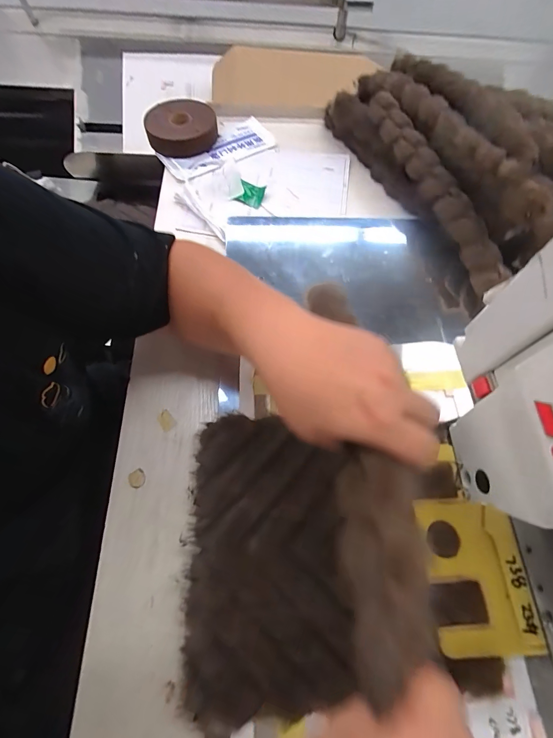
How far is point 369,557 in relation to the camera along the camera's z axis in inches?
8.10

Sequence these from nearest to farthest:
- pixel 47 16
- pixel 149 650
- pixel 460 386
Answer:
pixel 149 650 → pixel 460 386 → pixel 47 16

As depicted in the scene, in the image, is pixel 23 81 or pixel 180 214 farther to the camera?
pixel 23 81

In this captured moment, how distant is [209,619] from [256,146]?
71.9cm

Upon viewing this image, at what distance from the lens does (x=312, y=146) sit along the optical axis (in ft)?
2.137

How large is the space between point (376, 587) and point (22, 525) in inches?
10.62

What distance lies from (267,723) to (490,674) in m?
0.193

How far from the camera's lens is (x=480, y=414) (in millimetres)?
259

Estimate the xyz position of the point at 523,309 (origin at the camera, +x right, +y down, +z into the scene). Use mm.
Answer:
(165, -40, 224)

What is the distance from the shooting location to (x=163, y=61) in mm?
846

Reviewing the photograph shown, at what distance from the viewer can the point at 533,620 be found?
0.297 meters

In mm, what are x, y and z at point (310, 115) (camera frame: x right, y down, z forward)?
(68, -507, 670)

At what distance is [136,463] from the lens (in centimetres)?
37.9

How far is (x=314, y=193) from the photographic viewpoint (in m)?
0.591

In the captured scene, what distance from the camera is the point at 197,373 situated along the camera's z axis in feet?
1.341

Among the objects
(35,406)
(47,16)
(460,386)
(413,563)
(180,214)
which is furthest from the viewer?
(47,16)

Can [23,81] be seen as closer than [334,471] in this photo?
No

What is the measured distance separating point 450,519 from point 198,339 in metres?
0.326

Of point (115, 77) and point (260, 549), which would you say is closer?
point (260, 549)

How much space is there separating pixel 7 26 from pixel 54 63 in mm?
115

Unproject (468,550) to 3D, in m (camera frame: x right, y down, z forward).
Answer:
(0.185, 0.175, 0.324)

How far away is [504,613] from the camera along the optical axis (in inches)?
11.91

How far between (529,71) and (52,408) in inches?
53.89
